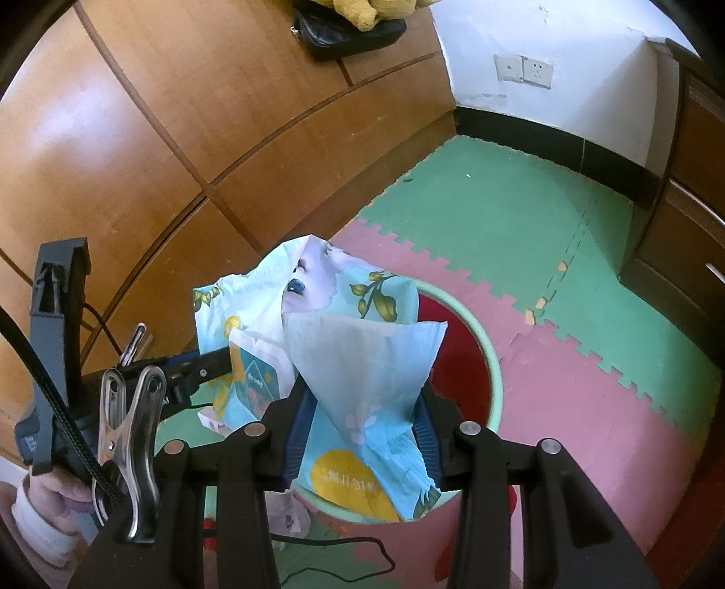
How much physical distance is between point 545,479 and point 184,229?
61.3 centimetres

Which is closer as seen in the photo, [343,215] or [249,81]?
[249,81]

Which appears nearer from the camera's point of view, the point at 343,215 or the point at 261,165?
the point at 261,165

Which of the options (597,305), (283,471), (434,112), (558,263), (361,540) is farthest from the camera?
(434,112)

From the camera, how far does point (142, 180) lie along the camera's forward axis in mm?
357

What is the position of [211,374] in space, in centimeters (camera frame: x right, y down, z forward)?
(-10.3, 4.8, 16.9)

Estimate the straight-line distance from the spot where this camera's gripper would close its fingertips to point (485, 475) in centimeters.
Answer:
7.8

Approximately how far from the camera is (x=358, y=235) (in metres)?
0.75

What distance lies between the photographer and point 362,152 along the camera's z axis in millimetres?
655

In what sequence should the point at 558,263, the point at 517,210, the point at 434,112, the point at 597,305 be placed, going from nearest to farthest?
1. the point at 597,305
2. the point at 558,263
3. the point at 517,210
4. the point at 434,112

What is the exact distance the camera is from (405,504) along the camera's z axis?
4.48 inches

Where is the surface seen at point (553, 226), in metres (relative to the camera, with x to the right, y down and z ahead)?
(0.468, -0.191, 0.551)

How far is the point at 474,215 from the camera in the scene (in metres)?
0.65

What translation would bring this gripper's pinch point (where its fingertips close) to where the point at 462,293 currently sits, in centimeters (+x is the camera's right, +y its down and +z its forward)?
(20.7, -5.9, 42.4)

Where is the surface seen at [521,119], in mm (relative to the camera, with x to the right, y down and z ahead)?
(504, -582, 633)

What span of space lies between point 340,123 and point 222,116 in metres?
0.28

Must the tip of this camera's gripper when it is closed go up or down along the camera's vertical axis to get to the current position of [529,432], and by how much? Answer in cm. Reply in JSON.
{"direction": "down", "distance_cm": 17.9}

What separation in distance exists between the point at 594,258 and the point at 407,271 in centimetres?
45.7

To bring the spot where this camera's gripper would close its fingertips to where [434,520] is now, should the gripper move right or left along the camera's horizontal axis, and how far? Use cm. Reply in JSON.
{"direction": "right", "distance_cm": 12.0}

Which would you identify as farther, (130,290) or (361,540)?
(130,290)

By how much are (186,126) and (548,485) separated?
0.61m

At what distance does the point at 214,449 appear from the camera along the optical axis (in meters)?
0.07

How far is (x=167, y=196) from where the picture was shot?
40.9cm

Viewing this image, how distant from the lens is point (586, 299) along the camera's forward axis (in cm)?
43.8

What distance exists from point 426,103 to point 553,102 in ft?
1.31

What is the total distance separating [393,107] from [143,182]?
0.64m

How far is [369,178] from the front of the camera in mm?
751
